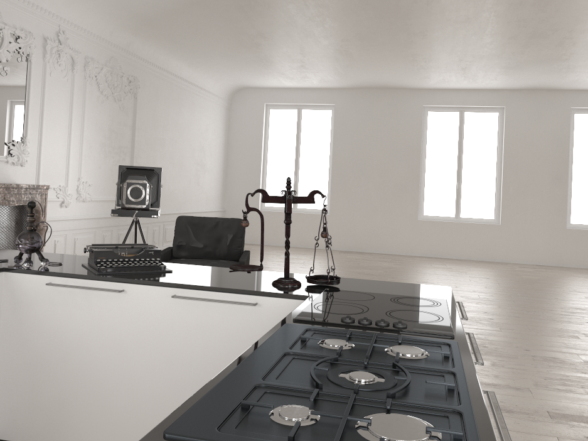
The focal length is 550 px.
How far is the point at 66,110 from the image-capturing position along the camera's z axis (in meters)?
7.52

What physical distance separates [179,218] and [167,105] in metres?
4.52

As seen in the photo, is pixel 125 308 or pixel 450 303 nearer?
pixel 450 303

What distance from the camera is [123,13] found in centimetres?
797

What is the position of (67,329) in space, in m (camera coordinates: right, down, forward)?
(-1.02, 0.49, 2.54)

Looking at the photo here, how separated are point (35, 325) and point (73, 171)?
18.6 ft

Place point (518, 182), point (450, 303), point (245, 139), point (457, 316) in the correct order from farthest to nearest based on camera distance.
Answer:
point (245, 139) > point (518, 182) > point (450, 303) > point (457, 316)

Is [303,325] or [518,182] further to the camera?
[518,182]

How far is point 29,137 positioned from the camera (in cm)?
686

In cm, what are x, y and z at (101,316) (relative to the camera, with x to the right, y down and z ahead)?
(-85, 42, 250)

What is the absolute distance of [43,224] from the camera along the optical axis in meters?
6.56

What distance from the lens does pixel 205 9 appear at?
25.0ft

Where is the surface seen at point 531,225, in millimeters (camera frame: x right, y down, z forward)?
(5196, 112, 12137)

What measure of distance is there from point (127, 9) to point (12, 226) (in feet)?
11.4

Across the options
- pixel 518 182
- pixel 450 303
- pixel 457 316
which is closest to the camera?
pixel 457 316

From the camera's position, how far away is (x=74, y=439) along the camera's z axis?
2550 millimetres

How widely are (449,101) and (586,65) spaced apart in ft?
10.6

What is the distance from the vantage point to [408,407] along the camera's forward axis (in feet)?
3.69

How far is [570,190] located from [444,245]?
9.68ft

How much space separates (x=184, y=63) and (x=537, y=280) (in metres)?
7.59

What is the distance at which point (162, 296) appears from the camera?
2.43m

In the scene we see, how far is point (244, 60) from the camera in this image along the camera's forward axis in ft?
34.8

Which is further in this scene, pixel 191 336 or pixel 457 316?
pixel 191 336
